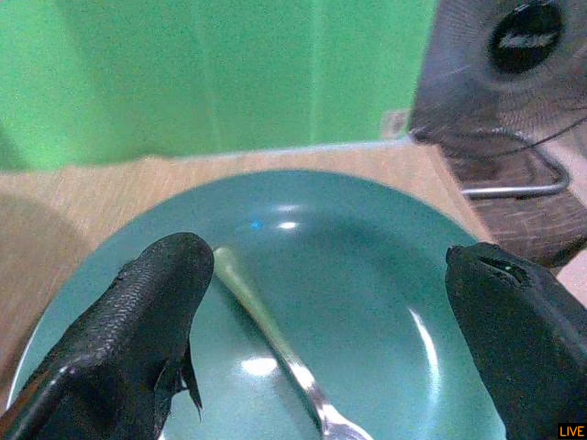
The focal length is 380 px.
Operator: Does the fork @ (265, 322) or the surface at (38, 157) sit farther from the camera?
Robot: The surface at (38, 157)
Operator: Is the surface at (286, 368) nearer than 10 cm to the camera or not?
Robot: No
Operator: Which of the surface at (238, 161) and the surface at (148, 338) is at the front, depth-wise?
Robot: The surface at (148, 338)
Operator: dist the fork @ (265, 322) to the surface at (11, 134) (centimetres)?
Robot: ~26.1 cm
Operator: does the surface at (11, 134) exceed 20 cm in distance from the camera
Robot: Yes
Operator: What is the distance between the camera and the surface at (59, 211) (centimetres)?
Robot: ~29.1 cm
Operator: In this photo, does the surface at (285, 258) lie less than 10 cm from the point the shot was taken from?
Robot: No
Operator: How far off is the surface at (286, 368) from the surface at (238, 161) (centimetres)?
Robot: ~19.2 cm
